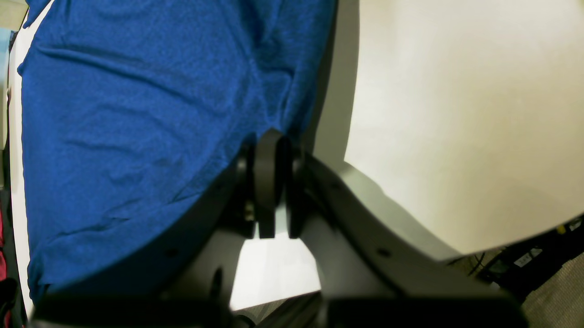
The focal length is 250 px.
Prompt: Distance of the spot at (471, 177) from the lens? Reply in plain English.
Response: Depth: 0.111 m.

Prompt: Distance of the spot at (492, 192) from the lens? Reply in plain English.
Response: Depth: 0.107 m.

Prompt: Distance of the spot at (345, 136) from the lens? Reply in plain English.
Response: Depth: 0.141 m.

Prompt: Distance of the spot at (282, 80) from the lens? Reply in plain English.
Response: Depth: 0.141 m.

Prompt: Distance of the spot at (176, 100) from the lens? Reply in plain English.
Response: Depth: 0.192 m.

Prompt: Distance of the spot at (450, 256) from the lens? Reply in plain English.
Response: Depth: 0.113 m.

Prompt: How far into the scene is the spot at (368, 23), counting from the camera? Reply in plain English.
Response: It's 0.138 m away.

